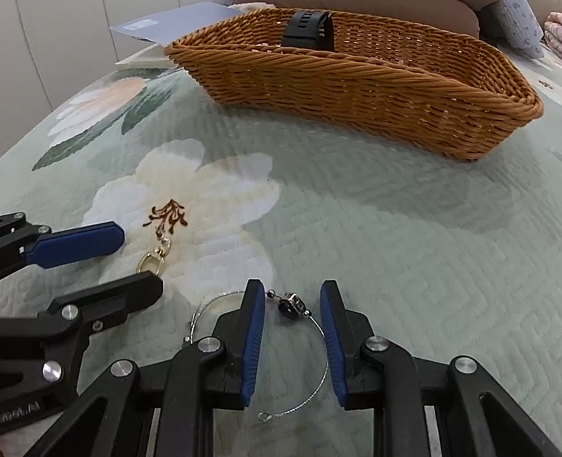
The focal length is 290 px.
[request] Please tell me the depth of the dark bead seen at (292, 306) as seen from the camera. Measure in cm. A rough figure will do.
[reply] 12
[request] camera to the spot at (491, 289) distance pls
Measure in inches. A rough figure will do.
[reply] 4
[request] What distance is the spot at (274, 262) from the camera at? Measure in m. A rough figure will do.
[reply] 0.14
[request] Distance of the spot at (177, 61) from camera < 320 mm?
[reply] Yep.
